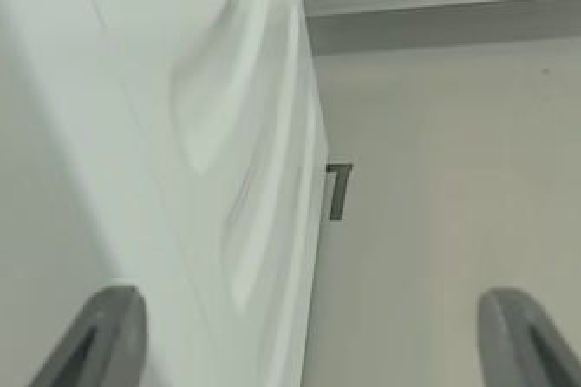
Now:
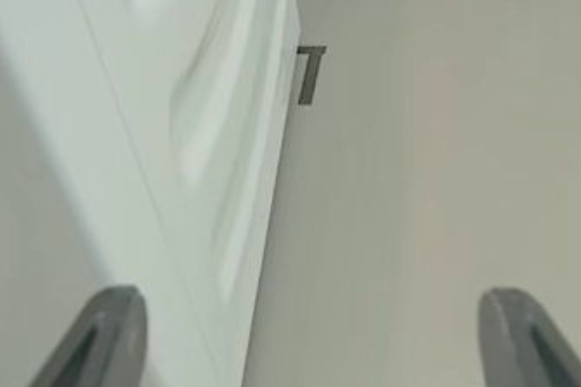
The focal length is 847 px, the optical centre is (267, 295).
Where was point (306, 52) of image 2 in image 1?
[334, 170]
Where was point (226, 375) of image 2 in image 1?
out of view
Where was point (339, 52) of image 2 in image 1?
[364, 170]
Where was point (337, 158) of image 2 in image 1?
[367, 270]
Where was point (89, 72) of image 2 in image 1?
[157, 224]
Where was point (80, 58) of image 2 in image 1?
[150, 213]
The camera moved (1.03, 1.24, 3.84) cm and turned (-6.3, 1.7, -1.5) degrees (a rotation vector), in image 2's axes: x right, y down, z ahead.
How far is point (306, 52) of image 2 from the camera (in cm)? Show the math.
Same point in image 1: (334, 170)
Lens distortion: small
With the camera's turn undone = (334, 170) rotated by (6.3, -1.7, 1.5) degrees = (315, 75)
Disparity in y = 75 - 52 = 23 px
Pixels from centre = 75 - 295 = -220 px
Depth = (focal length * move down - pixels from centre * move ahead) / disparity = (847 * 1.24 - (-220) * 3.84) / 23 = (1050.28 - (-844.8)) / 23 = 1895.08 / 23 = 82.4 cm
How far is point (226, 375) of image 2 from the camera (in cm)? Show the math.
Same point in image 1: out of view, so can't triangulate
Depth ≈ 51.9 cm
